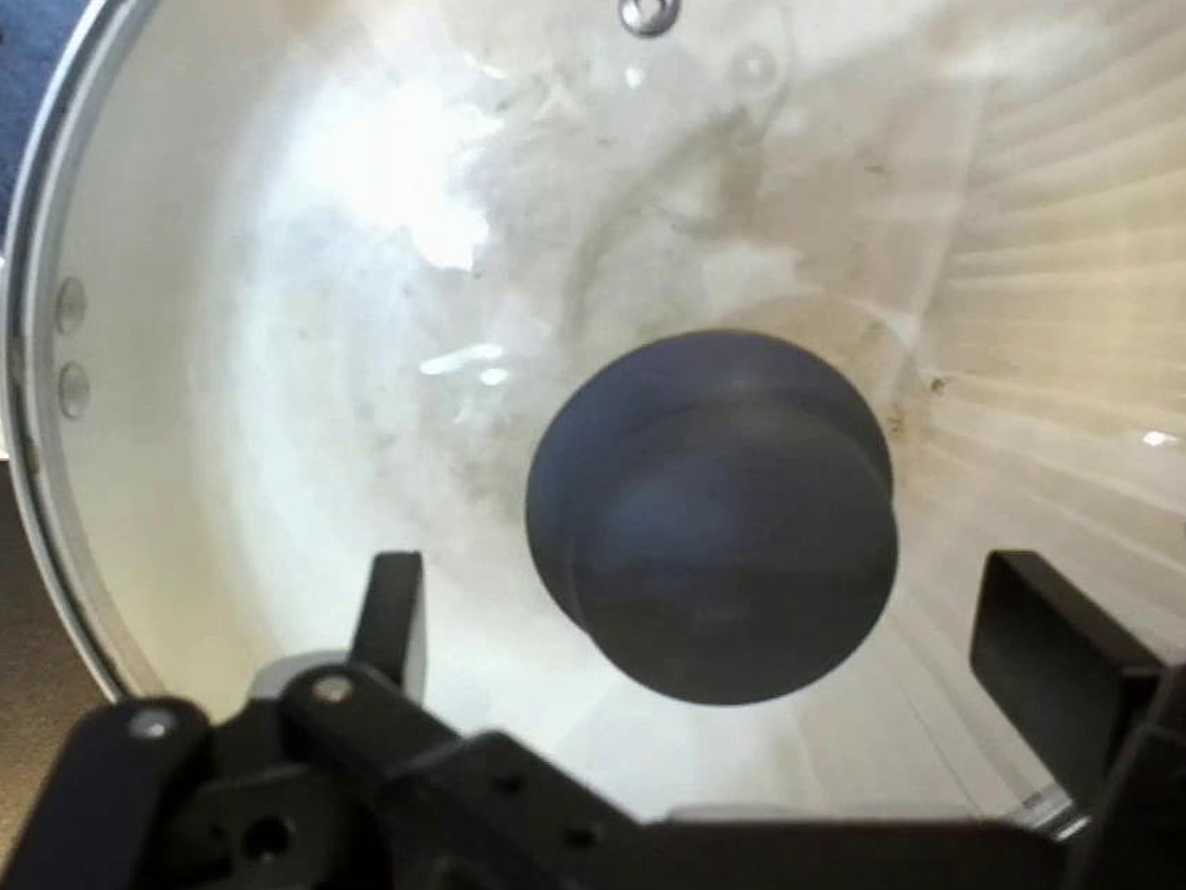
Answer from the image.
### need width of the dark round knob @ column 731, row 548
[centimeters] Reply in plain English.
Maybe 6.2 centimetres.

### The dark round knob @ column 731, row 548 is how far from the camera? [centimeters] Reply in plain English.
The camera is 16.1 centimetres from the dark round knob @ column 731, row 548.

